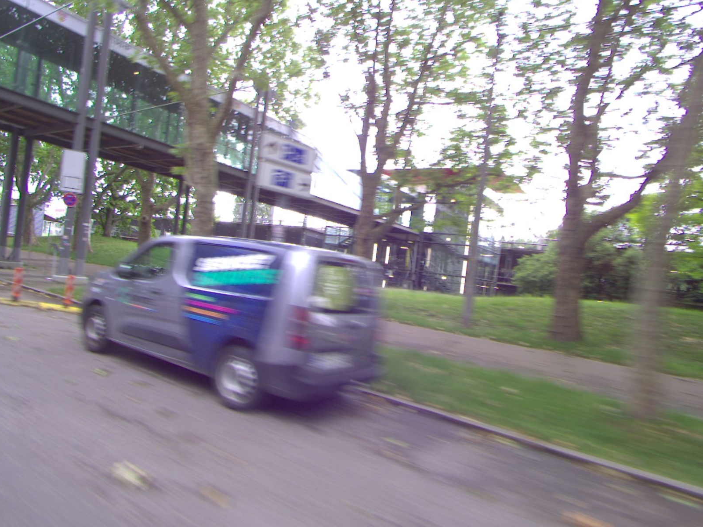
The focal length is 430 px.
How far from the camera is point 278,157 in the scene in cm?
833

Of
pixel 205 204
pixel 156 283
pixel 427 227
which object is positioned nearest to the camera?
pixel 156 283

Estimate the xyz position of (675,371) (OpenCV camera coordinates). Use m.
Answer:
(7.48, 2.41, 9.54)

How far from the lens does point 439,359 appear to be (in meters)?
7.90

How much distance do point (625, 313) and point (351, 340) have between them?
1491 centimetres

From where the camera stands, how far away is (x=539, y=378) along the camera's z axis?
687 centimetres

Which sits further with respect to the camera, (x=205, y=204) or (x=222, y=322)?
(x=205, y=204)

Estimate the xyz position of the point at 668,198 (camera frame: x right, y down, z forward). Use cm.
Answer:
(372, -74, 491)

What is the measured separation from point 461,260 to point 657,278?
95.2 ft

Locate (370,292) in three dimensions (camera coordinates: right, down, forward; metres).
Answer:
(0.24, 0.34, 5.22)

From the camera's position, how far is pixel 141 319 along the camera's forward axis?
564cm

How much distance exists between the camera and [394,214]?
17.6 meters

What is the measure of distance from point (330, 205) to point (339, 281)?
20.0m

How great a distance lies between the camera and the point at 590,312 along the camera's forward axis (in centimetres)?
1582

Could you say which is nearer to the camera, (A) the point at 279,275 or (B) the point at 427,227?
(A) the point at 279,275

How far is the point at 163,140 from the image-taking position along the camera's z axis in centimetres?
1696

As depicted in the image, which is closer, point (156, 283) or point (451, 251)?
point (156, 283)

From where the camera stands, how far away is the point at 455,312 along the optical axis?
1622 centimetres

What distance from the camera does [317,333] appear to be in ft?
14.4

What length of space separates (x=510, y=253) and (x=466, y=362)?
32239 millimetres

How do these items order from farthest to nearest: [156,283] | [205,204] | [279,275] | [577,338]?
1. [577,338]
2. [205,204]
3. [156,283]
4. [279,275]

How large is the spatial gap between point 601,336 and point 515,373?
7.70 m

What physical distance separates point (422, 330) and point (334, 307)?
27.4 ft
